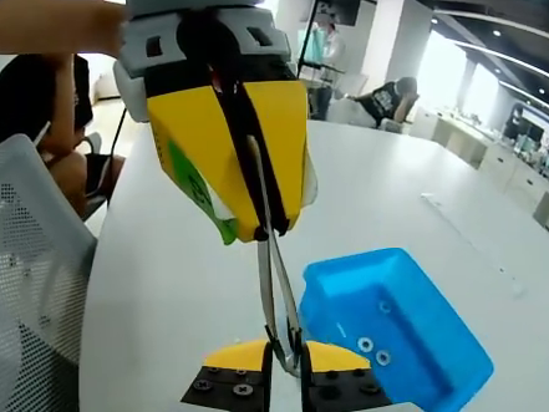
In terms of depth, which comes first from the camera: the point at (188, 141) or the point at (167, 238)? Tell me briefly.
The point at (188, 141), it seems.
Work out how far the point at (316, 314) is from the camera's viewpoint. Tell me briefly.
It's roughly 7.9 in from the lens.
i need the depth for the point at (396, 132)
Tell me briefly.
Around 80.6 in.
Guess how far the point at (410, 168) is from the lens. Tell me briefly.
24.8 in or so.
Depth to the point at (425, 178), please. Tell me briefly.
Maybe 23.4 in.
